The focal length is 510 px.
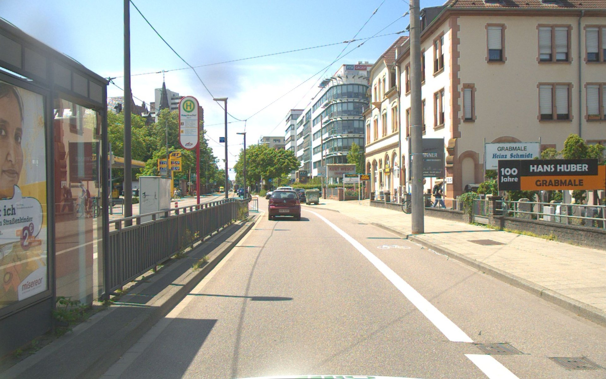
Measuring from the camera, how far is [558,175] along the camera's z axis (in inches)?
681

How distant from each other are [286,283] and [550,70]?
27.9 meters

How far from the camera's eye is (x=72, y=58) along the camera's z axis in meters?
6.12

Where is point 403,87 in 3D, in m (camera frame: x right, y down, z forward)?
(7.70, -7.59, 40.89)

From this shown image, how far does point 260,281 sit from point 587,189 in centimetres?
1356

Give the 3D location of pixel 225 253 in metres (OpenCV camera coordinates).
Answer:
(-1.89, 1.46, 11.71)

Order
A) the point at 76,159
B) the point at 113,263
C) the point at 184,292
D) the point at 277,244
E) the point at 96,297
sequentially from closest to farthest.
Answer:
the point at 76,159 < the point at 96,297 < the point at 113,263 < the point at 184,292 < the point at 277,244

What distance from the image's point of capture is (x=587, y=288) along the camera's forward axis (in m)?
7.34

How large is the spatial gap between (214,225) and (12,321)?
1103 cm

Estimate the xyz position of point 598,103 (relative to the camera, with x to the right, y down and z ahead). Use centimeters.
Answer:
(1768, -481, 3105)

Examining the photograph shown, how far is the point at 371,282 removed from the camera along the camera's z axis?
8.51 m

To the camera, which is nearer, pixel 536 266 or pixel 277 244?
pixel 536 266

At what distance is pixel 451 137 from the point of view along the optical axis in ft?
99.9

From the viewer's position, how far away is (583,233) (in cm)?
1190

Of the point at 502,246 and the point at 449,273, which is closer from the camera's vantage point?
the point at 449,273

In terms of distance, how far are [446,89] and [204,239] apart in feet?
73.8

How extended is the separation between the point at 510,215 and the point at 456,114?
49.5ft

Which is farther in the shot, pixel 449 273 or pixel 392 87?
pixel 392 87

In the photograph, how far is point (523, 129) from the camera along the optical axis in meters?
30.5

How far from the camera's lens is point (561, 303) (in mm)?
7017

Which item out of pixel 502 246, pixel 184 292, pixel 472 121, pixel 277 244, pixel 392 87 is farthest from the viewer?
pixel 392 87

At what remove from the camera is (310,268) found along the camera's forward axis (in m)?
10.1

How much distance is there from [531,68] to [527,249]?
22.1m
